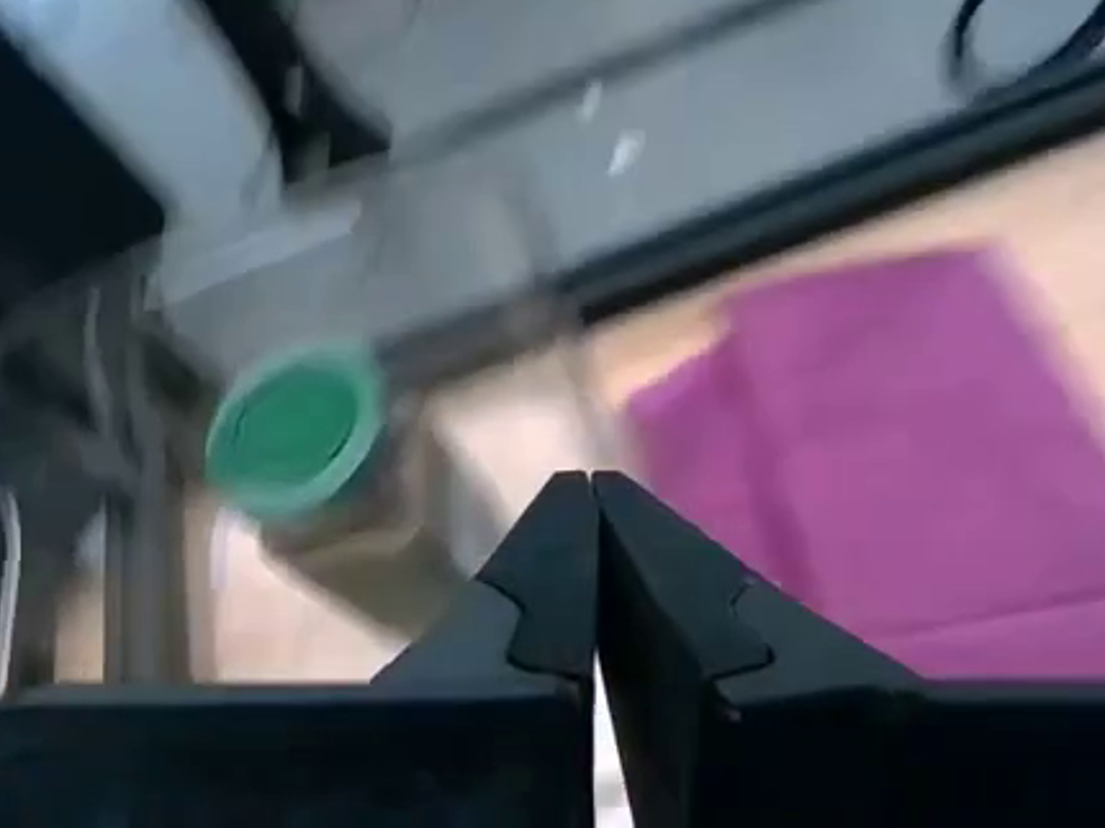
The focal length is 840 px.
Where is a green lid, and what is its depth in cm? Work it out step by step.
Position in the image: (296, 428)
Edges: (228, 497), (370, 355)
Span in pixels = sqrt((370 - 228)**2 + (497 - 355)**2) = 201 px
Physical span ~ 4.6 cm
Distance = focal length * physical span / span in pixels = 840 * 4.6 / 201 = 19.2 cm
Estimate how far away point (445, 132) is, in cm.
175.7
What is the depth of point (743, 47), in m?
1.631
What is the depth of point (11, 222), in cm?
129.7
